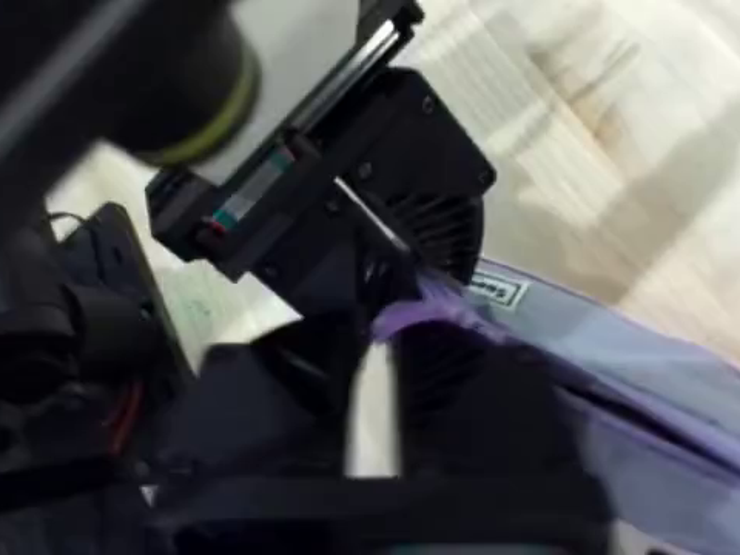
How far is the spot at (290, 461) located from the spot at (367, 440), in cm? Best guess: 21.6 cm.
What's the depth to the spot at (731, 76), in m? Looks like 0.281 m.
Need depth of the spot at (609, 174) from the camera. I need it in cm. Approximately 29.7 cm.
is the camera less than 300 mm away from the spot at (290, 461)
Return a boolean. true
